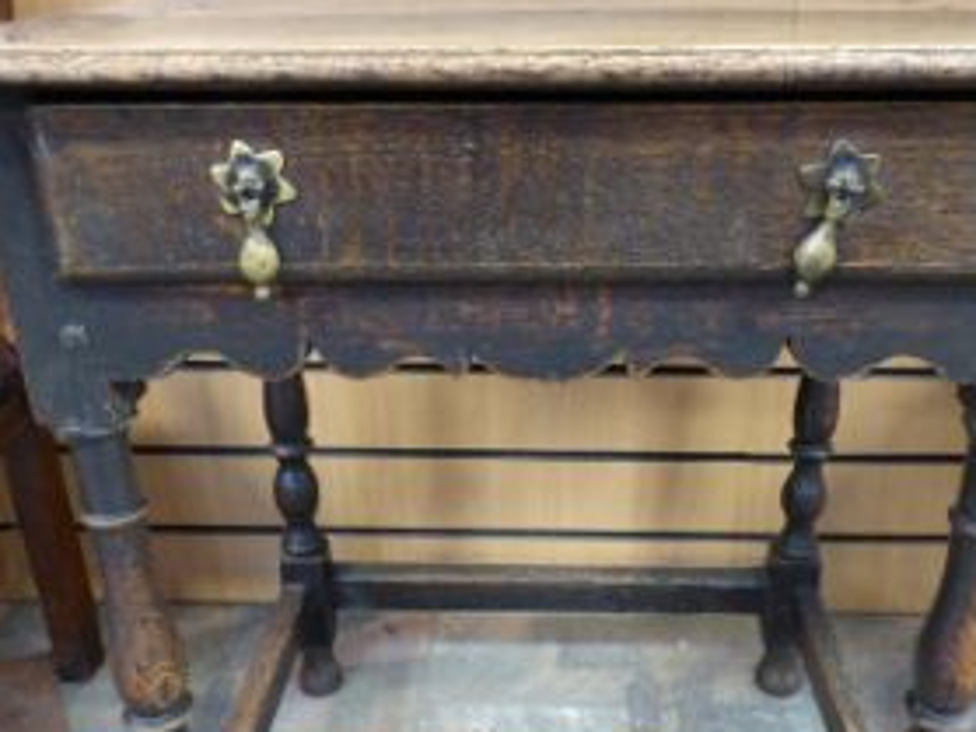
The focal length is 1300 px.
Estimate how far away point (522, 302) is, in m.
0.777
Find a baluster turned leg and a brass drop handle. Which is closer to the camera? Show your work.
Baluster turned leg: pixel (942, 705), depth ≈ 90.5 cm
Brass drop handle: pixel (834, 208), depth ≈ 72.4 cm
Comparison: 72.4 < 90.5
Answer: brass drop handle
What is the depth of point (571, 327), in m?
0.781
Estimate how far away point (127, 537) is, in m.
0.852
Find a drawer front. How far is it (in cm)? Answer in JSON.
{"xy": [557, 194], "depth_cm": 73.9}
